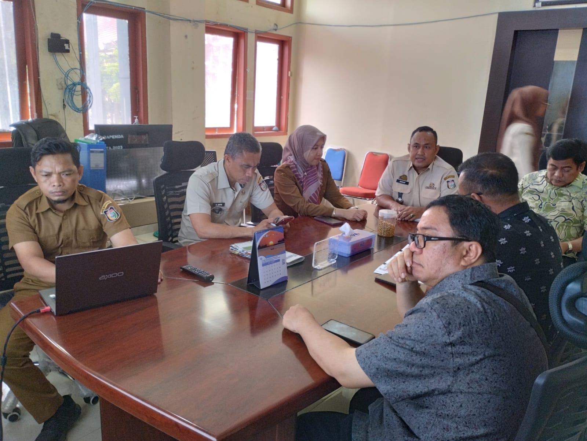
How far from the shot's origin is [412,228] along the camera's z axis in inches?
109

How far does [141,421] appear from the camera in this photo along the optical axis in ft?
4.90

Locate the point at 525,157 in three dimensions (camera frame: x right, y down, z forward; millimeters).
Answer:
(2168, -587, 4340)

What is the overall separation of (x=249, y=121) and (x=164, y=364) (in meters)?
4.65

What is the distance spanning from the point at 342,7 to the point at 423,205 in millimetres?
3225

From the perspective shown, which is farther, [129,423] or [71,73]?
[71,73]

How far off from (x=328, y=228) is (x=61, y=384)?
1.57 meters

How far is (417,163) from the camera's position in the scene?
3.18m

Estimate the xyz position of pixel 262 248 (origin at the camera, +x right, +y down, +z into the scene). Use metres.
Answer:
(-0.11, 0.10, 1.70)

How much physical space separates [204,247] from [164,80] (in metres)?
3.09

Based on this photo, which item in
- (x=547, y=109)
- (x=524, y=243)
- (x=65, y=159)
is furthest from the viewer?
(x=547, y=109)

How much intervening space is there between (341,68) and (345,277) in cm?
417

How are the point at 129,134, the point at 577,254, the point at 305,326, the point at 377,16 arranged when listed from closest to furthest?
the point at 305,326, the point at 577,254, the point at 129,134, the point at 377,16

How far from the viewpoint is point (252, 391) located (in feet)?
3.66

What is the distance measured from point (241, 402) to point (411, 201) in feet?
7.97

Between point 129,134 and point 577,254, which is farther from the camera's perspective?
point 129,134

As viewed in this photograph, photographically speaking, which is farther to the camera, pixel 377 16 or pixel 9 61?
pixel 377 16

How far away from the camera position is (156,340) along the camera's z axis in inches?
52.1

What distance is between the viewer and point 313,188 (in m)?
3.24

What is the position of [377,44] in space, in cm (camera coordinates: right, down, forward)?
(93, -196, 518)

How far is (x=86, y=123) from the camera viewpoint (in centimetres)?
428

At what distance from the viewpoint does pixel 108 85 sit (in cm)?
441

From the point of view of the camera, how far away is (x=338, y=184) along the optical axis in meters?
5.75
